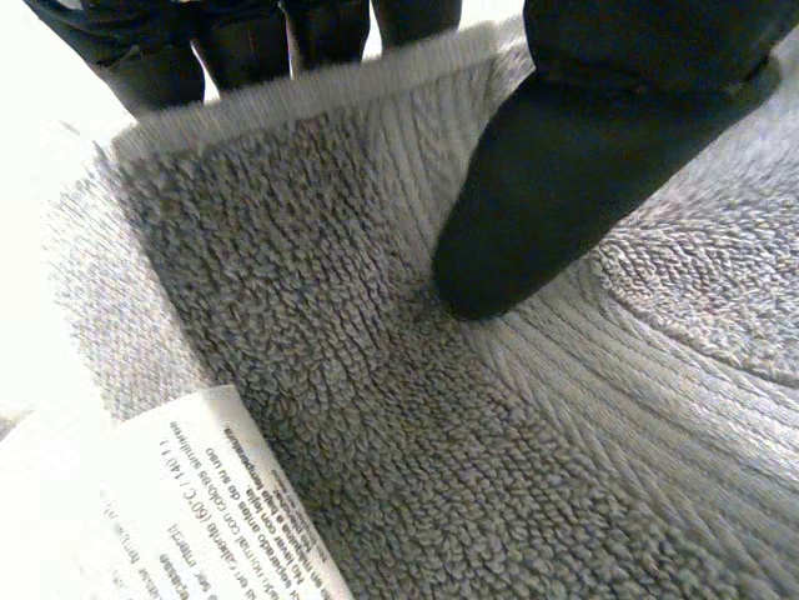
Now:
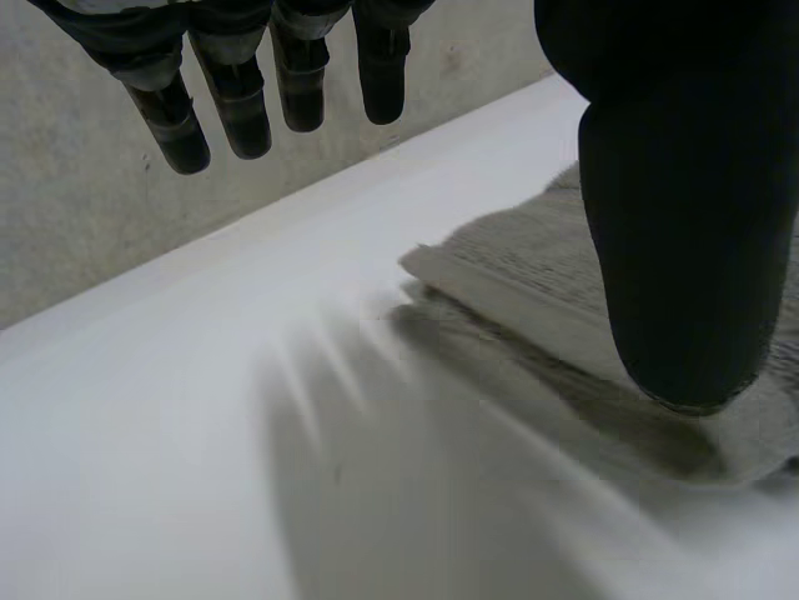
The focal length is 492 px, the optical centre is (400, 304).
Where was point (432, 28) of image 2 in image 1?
out of view
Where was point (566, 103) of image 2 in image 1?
out of view
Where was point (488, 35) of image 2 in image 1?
out of view
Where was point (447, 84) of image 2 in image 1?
out of view
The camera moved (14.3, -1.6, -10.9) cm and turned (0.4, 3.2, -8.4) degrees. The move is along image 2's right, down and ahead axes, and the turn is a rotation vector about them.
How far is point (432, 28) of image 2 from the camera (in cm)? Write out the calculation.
Match in image 1: out of view, so can't triangulate
Depth by eye ≈ 64.9 cm
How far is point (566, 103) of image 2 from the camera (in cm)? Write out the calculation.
Match in image 1: out of view, so can't triangulate
Depth by eye ≈ 60.7 cm
